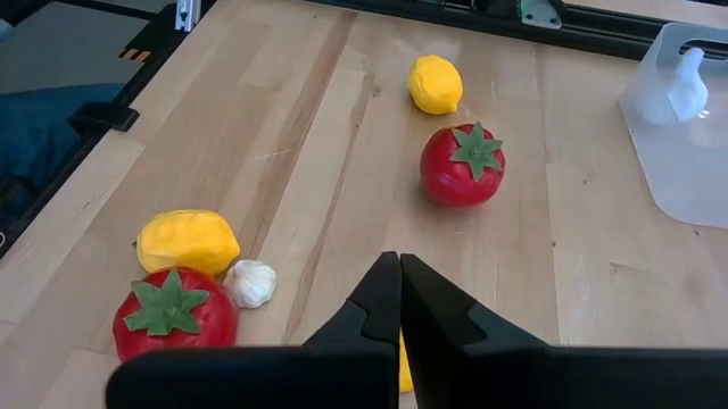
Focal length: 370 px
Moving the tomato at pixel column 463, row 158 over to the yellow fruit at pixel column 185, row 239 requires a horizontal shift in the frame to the left.
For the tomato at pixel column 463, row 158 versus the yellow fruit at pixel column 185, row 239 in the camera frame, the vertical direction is up.
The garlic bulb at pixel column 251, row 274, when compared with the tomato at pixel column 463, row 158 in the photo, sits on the left.
